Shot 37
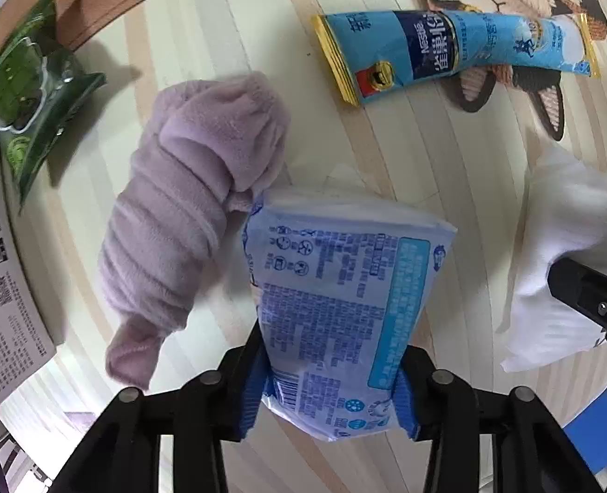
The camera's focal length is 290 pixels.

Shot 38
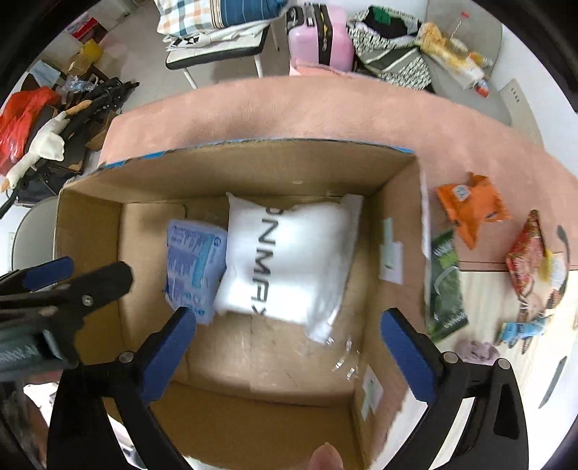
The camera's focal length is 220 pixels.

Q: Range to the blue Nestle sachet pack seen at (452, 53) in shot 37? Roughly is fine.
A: Around 8 cm.
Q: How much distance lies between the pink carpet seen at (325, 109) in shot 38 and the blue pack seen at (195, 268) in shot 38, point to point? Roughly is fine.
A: About 22 cm apart.
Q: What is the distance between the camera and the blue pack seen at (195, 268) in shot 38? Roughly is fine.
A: 19 cm.
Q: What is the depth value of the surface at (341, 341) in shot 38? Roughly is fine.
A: 21 cm, roughly.
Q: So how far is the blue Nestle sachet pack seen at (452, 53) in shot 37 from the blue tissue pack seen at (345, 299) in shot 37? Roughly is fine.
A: Around 10 cm.
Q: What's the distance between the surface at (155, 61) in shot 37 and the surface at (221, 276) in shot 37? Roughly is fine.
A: My estimate is 10 cm.
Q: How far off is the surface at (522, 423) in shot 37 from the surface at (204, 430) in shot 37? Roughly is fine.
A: 8 cm
